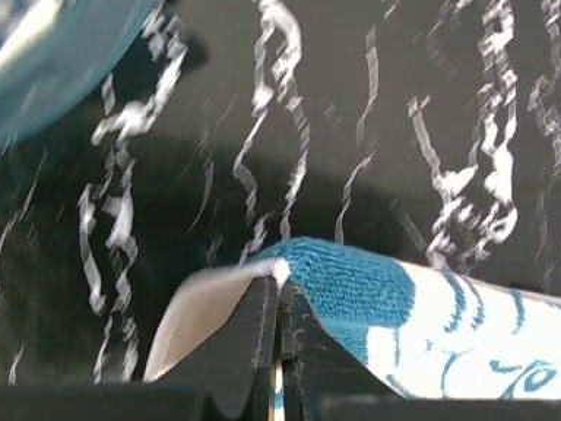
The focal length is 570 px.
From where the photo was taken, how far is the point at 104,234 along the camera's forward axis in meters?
0.212

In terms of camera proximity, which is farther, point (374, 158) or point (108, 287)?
point (374, 158)

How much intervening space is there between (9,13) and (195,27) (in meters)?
0.079

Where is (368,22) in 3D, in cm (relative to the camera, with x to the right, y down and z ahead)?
(4.2, -8.8, 27.0)

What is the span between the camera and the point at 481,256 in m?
0.292

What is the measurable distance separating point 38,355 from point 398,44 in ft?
0.684

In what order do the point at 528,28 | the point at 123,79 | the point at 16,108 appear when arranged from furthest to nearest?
the point at 528,28 → the point at 123,79 → the point at 16,108

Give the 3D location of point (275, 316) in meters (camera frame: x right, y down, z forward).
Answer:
(-0.001, 0.022, 0.116)

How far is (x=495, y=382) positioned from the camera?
196 mm

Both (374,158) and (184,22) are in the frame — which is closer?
(184,22)

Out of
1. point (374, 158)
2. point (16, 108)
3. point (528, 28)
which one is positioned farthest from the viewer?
point (528, 28)

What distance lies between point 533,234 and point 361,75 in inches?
5.27

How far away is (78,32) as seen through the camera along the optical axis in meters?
0.140

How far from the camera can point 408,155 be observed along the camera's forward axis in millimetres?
275

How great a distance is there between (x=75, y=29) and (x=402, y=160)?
17.3 centimetres

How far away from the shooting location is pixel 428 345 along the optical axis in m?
0.177

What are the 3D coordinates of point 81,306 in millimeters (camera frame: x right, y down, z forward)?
(-73, 35, 207)

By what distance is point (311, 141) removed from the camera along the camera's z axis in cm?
25.3

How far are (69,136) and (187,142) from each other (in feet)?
0.146

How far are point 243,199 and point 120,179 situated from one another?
50mm

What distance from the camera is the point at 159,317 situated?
21.9 centimetres

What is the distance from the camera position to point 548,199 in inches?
12.45

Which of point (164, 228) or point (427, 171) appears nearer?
point (164, 228)
